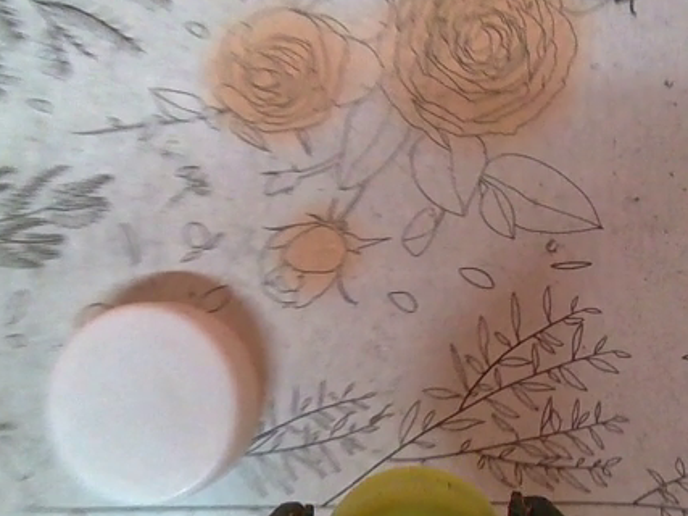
> Is the round white plastic cap seen at (149, 399) wider than 2.7 cm across? Write 1 for yes and 0 for no.
1
> answer left or right: which way must the round white plastic cap seen at (149, 399) move to be horizontally centred in the image?
right
